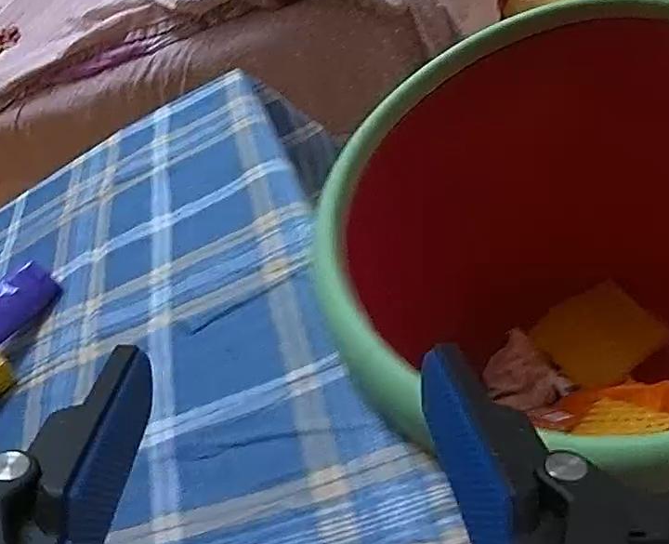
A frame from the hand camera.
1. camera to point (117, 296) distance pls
roughly 12.2 inches
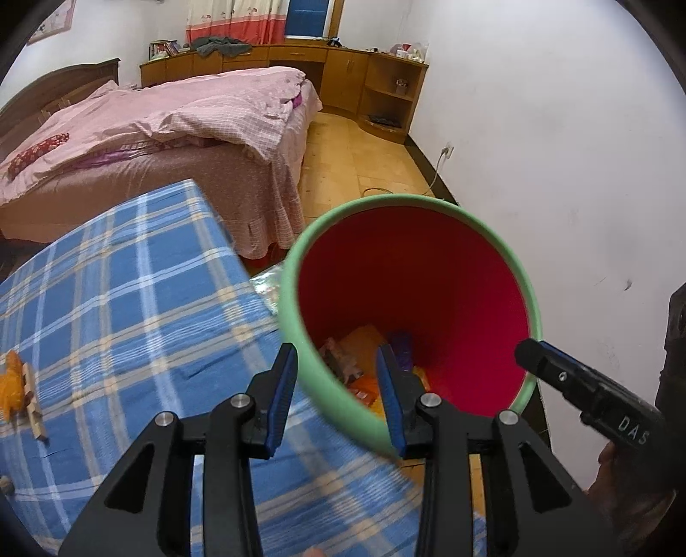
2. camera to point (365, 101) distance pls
roughly 83.4 inches
